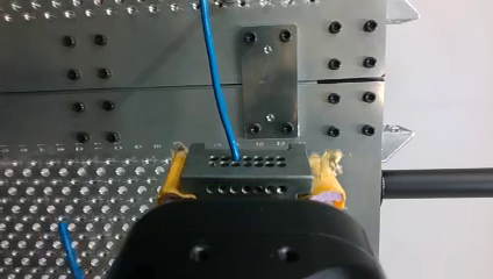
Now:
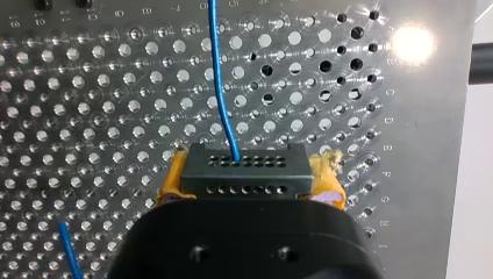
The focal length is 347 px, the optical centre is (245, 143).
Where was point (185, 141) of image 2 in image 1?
hidden
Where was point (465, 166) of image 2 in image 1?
[389, 254]
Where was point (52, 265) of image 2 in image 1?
out of view
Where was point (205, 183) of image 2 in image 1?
on the gripper
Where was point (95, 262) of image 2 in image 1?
out of view
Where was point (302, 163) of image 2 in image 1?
on the gripper
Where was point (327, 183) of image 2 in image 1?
on the gripper
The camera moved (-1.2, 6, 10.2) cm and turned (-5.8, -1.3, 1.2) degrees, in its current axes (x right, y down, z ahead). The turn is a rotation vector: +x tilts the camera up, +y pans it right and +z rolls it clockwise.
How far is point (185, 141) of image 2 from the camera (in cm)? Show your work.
In image 1: hidden, so can't triangulate
Depth ≈ 26.7 cm
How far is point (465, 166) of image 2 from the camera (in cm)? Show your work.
In image 1: (389, 254)
Lens distortion: small
Without the rotation = (389, 254) rotated by (5.8, 1.3, -1.2) degrees = (396, 214)
Shift in x = 396 − 465 = -69 px
Pixels from centre = 396 − 245 = 151 px
Depth = (focal length × move right − pixels from centre × move ahead) ÷ shift = (347 × (-1.2) − 151 × 10.2) ÷ (-69) = (-416.4 − 1540.2) ÷ (-69) = -1956.6 ÷ (-69) = 28.4 cm
